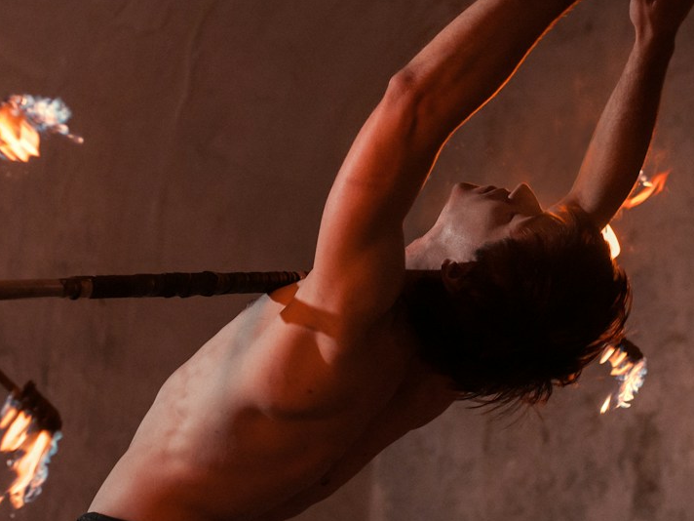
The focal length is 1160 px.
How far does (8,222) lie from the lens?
132 inches

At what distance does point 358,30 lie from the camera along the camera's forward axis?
4110 millimetres

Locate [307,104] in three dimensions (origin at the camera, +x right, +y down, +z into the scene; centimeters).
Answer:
(-14, -56, 416)

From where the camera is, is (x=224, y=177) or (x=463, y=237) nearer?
(x=463, y=237)

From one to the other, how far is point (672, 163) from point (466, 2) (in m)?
0.99

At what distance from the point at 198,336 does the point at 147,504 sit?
2056mm

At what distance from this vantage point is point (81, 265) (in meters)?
3.54

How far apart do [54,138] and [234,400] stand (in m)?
1.93

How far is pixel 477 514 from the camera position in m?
4.18

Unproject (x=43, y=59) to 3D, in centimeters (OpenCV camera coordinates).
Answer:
(-88, -59, 334)

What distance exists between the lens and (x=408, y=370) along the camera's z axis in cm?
192

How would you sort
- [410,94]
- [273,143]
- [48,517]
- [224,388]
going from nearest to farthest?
[410,94]
[224,388]
[48,517]
[273,143]

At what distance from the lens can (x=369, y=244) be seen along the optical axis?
60.8 inches

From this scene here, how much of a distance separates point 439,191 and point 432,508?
1213mm

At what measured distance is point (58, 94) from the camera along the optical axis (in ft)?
11.2

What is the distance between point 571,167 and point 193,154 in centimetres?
132

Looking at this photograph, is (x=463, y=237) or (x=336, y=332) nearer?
(x=336, y=332)

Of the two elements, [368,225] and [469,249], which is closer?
[368,225]

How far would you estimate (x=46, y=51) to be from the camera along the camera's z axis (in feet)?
11.0

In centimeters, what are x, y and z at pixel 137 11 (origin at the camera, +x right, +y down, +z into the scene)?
(-63, -75, 347)

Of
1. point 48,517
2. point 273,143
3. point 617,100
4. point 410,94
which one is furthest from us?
point 273,143

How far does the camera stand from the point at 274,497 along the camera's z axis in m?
1.90

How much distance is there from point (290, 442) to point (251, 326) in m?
0.19
